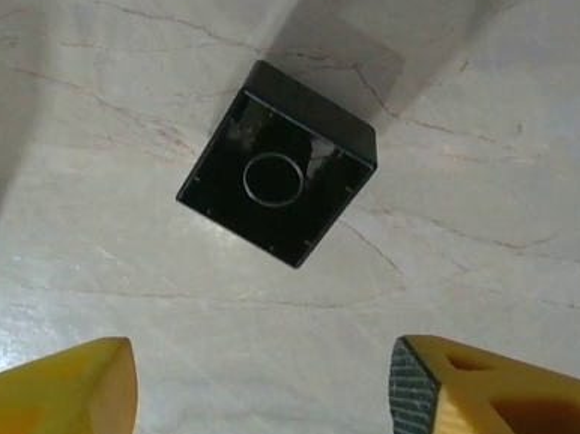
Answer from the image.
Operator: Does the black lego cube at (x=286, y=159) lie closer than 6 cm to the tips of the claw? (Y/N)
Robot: Y.
